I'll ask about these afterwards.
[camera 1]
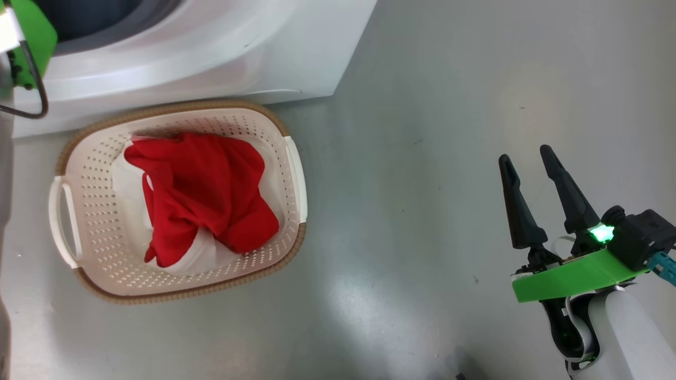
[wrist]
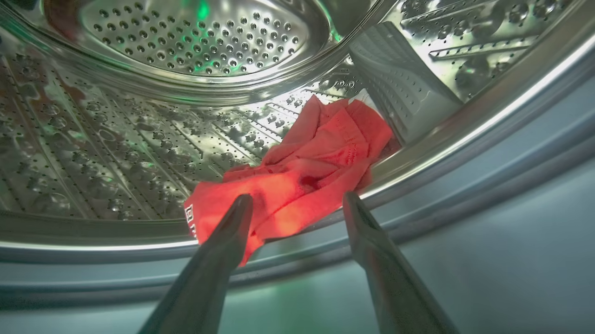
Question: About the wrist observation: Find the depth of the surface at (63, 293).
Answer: That's 4.7 in.

